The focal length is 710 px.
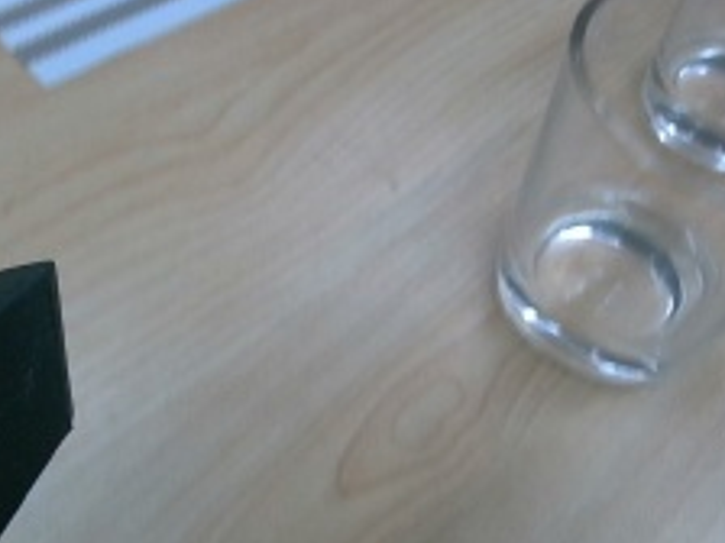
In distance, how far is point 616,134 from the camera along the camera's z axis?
0.14 metres

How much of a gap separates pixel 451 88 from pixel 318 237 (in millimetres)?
86

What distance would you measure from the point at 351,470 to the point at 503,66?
0.17 meters

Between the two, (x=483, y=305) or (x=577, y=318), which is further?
(x=483, y=305)

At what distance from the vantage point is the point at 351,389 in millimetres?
193

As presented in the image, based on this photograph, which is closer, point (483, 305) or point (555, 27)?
point (483, 305)

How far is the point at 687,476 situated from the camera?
0.19 m

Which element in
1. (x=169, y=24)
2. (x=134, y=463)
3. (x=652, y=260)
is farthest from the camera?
(x=169, y=24)

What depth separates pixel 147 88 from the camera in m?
0.25

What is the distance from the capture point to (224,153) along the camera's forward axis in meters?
0.24

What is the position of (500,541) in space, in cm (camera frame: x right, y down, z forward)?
(3.4, 6.7, 17.5)

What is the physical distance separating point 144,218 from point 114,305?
0.105 ft

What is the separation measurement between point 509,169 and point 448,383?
8.5cm

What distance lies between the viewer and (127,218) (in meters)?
0.22

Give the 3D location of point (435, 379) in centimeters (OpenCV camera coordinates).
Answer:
(2.0, 3.0, 19.7)

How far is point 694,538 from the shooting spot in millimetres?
179

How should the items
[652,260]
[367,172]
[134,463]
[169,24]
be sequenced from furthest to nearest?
[169,24] → [367,172] → [134,463] → [652,260]

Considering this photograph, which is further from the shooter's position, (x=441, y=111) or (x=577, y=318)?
(x=441, y=111)

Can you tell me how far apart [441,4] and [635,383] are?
0.17m

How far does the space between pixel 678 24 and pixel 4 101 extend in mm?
214

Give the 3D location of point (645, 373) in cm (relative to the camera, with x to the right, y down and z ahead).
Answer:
(7.8, 2.8, 19.6)

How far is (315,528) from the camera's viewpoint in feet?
0.57

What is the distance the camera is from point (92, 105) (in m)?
0.24
